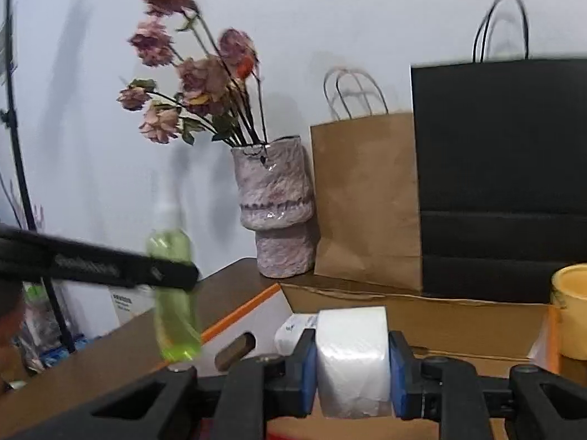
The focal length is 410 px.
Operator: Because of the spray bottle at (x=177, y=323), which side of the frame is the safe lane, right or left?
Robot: right
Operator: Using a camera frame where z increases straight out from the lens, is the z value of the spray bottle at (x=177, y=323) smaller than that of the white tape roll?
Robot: no
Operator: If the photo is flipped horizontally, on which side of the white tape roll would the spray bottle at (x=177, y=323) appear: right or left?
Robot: right
